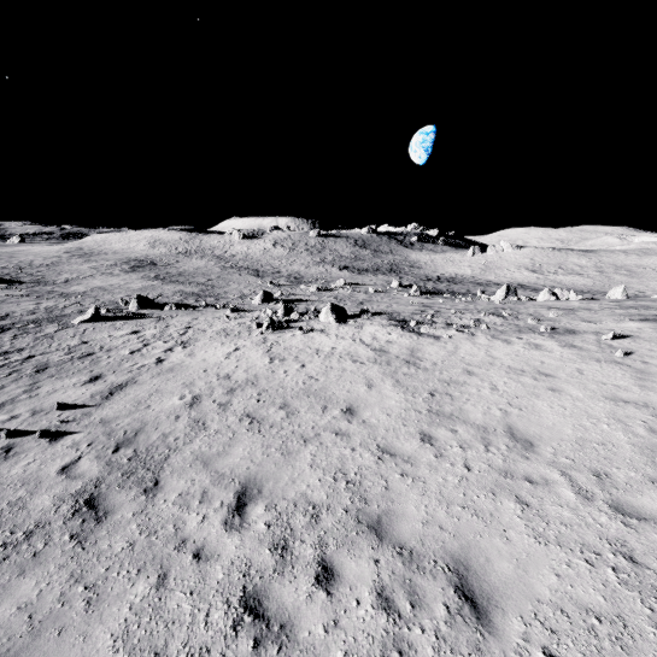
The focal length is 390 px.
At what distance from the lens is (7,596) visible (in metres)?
5.27

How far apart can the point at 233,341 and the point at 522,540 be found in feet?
52.1

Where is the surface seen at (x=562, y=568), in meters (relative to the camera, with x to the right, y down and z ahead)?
(3.19, 3.28, 5.17)

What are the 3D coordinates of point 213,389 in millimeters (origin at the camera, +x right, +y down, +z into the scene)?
(-3748, 2037, 12561)

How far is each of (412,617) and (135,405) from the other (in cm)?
988

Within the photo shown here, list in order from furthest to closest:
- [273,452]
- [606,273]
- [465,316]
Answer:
[606,273]
[465,316]
[273,452]

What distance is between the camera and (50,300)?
3647cm

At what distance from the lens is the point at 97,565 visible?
18.8 feet

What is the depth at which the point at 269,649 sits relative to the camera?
4.41 metres

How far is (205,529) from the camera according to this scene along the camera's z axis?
6.37m

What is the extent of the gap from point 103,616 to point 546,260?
282ft

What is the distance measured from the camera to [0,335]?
23216 millimetres

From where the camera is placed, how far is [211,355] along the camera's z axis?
16.9 m

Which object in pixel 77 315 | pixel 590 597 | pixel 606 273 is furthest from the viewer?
pixel 606 273

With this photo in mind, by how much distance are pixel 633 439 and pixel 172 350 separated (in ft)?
56.6

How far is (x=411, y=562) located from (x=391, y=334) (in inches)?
510

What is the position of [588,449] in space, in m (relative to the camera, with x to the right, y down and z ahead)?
(5.22, 2.43, 7.66)

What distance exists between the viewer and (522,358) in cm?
1284

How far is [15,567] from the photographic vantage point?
18.9 feet

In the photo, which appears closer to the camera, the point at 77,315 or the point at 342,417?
the point at 342,417

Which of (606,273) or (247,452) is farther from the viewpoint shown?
(606,273)

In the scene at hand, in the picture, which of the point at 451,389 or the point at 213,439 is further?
the point at 451,389

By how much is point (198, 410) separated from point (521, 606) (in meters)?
8.91
